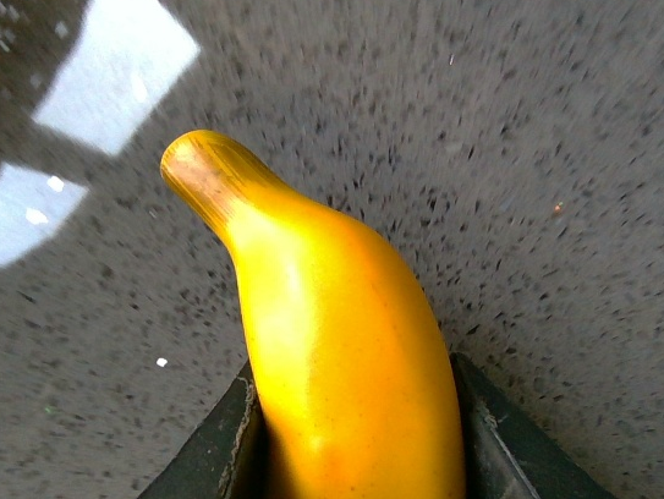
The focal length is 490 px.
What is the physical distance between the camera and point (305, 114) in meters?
0.136

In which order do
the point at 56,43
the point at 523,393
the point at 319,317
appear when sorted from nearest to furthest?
the point at 319,317 → the point at 523,393 → the point at 56,43

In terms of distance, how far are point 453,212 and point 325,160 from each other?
1.45 inches

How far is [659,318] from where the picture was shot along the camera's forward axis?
0.397 feet

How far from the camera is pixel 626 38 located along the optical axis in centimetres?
12.6

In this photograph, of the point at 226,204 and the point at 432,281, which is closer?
the point at 226,204

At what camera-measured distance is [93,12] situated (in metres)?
0.146

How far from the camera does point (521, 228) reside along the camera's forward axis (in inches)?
4.97

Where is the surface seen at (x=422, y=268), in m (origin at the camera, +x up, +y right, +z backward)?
(-0.005, 0.024, -0.129)

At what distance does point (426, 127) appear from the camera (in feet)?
0.430

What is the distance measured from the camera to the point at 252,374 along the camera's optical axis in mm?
86

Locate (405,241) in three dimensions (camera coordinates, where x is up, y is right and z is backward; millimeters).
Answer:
(2, 19, -130)

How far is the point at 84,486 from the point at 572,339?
14.0 centimetres

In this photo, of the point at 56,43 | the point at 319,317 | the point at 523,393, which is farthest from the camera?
the point at 56,43

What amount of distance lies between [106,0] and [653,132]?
157mm

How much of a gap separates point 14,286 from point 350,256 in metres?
0.117

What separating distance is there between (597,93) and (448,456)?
102 millimetres

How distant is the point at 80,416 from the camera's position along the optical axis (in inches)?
5.42

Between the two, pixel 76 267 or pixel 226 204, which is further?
pixel 76 267

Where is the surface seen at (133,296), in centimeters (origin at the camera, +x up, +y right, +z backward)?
(-1.4, -5.7, -13.8)

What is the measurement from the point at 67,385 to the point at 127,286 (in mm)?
34

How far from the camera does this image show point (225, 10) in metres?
0.141
